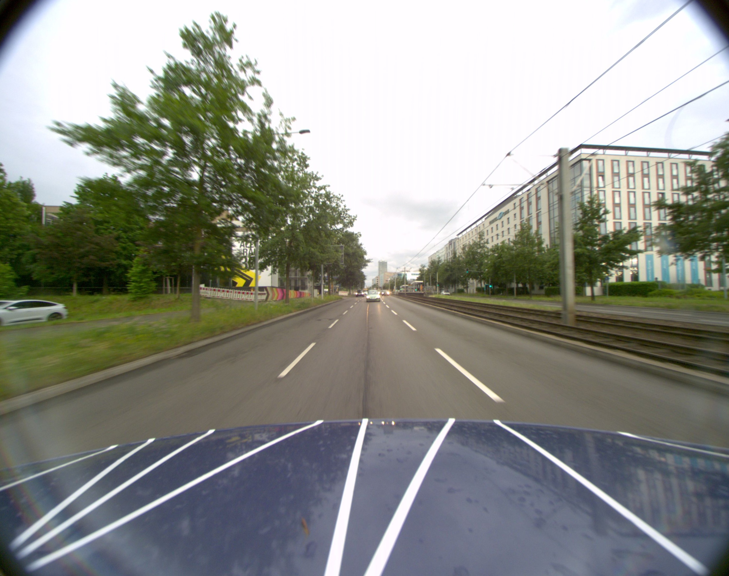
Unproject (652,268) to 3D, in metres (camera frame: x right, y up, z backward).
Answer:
(49.30, 3.78, -44.00)

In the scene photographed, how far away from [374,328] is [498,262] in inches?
1687

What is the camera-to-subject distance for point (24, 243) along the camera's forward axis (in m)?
21.7

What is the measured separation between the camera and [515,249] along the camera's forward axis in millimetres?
41168

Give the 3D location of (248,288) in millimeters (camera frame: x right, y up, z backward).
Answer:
(-13272, 272, -28907)

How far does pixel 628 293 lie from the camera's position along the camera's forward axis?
128 ft

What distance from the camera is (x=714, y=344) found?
6.82 metres

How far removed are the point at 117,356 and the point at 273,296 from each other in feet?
86.5

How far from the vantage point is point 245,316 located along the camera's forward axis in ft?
38.8

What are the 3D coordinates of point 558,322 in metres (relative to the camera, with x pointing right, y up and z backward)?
(9.10, -1.51, -12.09)

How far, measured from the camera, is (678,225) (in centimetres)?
1906

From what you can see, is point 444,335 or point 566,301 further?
point 566,301

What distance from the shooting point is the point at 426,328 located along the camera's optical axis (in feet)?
33.9

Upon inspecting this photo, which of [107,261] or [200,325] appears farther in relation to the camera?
[107,261]

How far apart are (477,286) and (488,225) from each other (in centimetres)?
1894

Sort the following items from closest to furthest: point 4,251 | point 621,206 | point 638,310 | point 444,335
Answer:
point 444,335, point 638,310, point 4,251, point 621,206

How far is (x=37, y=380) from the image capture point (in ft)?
14.3

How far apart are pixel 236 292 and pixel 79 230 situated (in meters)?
12.0

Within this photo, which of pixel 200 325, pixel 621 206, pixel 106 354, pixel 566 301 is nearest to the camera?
pixel 106 354

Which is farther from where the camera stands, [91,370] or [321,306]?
[321,306]

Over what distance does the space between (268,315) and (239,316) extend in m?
1.68

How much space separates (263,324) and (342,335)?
4813 millimetres

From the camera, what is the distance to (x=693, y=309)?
60.4 ft
